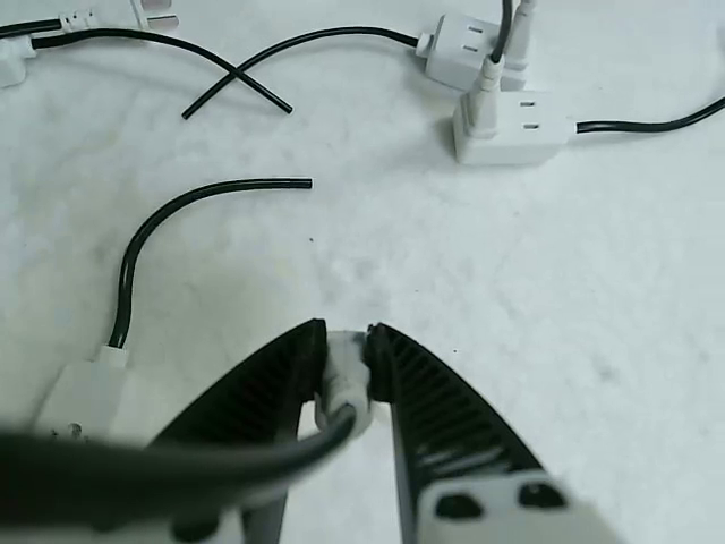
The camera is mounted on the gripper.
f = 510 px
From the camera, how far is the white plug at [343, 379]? Estimated at 121 millimeters.
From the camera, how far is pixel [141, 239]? Estimated at 225 millimeters.
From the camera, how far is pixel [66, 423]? Estimated at 202 millimeters.
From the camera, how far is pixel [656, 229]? Estimated at 242 millimeters.
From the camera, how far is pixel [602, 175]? Estimated at 250 millimeters.
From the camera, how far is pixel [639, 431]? Estimated at 211 millimeters.
